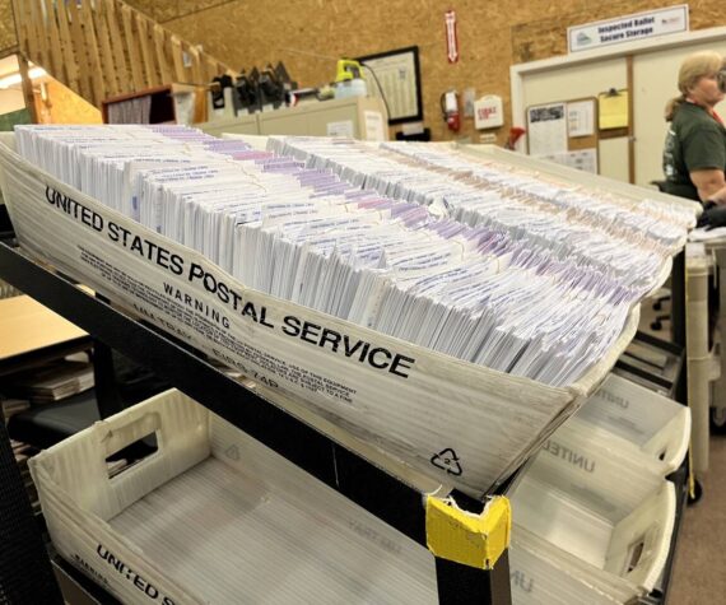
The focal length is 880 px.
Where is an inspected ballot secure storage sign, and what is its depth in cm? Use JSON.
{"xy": [628, 28], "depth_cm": 436.0}
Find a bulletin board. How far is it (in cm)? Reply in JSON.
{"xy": [566, 133], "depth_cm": 467.4}
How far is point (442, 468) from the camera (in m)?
1.496
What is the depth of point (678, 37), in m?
4.262
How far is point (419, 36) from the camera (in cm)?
490.8
